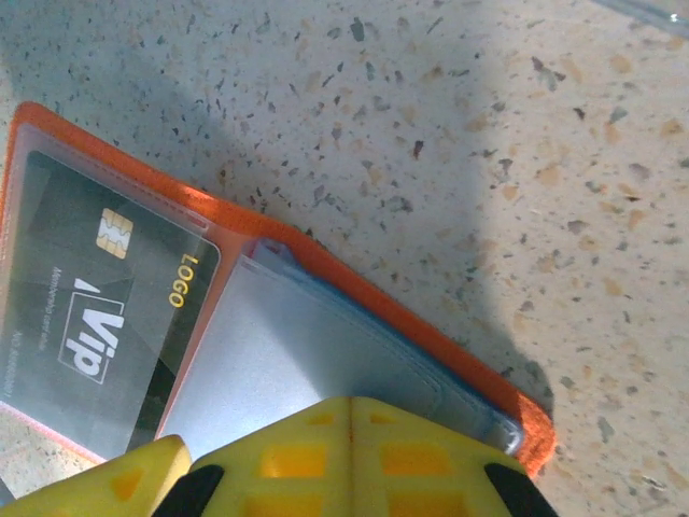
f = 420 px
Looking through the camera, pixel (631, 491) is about 0.07m away.
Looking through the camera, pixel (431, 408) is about 0.09m away.
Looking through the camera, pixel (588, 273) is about 0.07m away.
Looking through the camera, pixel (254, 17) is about 0.10m away.
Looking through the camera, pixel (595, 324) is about 0.07m away.
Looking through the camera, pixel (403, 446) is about 0.07m away.
